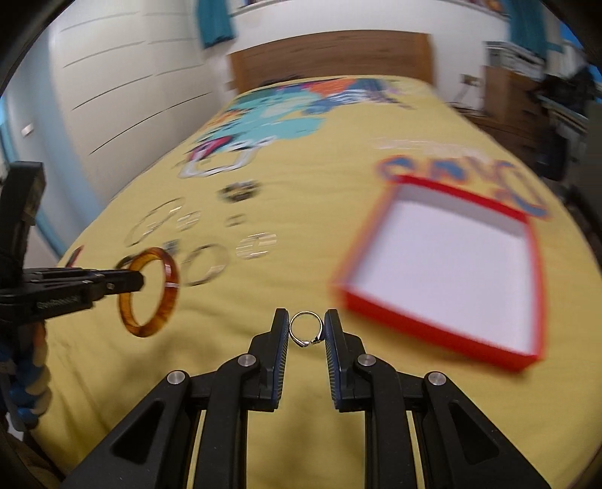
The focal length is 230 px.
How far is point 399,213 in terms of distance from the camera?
28.9 centimetres

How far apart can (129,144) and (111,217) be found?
0.794 m

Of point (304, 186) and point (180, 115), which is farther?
point (180, 115)

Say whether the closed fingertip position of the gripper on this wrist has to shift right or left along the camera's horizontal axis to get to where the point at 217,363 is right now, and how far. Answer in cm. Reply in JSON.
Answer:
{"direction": "left", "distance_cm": 8.5}

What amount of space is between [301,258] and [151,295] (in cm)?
22.5

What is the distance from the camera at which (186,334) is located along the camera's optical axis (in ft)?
0.726

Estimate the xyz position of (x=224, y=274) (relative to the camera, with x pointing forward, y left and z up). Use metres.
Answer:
(0.272, 0.100, -0.022)

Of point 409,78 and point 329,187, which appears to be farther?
point 409,78

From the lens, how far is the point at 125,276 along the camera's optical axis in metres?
0.143

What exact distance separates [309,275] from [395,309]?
104 millimetres

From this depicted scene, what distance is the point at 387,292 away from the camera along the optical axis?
218 millimetres

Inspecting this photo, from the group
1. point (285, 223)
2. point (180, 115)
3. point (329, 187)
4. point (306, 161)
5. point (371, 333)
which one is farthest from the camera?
point (180, 115)

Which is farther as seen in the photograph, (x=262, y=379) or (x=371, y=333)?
(x=371, y=333)

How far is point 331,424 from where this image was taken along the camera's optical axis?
0.140 metres

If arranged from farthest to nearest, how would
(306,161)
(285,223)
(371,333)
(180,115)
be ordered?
(180,115)
(306,161)
(285,223)
(371,333)

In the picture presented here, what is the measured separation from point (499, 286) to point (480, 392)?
126 mm

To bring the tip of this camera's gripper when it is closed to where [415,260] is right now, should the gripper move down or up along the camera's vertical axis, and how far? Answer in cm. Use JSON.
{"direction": "up", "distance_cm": 3.3}

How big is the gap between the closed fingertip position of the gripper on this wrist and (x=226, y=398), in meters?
0.077

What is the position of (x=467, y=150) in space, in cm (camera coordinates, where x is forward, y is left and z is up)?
(40.9, -38.3, 25.2)

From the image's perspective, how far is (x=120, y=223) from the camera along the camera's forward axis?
46.9cm

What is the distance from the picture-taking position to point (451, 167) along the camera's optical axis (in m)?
0.349

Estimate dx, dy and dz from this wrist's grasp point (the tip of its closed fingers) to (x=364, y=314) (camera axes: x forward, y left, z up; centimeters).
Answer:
(7.3, -5.2, -1.6)

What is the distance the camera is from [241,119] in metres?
0.938

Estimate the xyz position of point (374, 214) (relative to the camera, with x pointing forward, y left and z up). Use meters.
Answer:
(0.286, -0.088, 0.054)

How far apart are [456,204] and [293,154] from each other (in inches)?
13.75

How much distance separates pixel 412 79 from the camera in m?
1.048

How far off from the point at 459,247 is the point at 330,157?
300 mm
